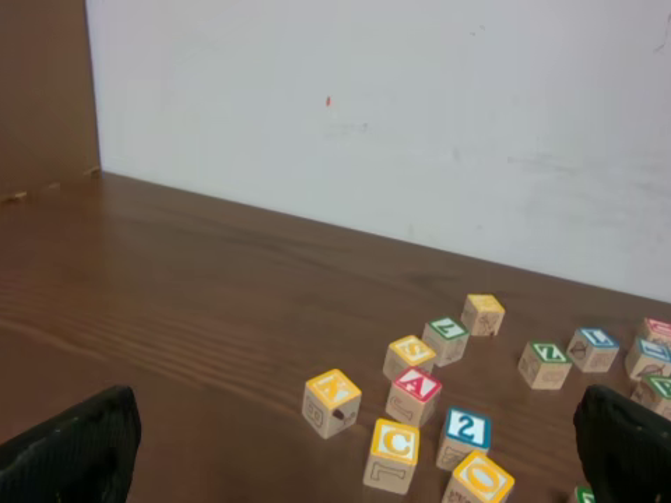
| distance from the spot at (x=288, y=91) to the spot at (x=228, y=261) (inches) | 9.6 |
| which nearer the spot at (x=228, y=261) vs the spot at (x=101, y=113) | spot at (x=228, y=261) |
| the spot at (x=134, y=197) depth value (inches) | 25.6 |
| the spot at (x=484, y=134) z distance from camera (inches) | 22.0 |
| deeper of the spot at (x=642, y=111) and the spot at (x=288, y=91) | spot at (x=288, y=91) |
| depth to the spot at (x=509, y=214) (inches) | 23.2 |
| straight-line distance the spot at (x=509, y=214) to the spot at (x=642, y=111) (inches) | 7.4 |
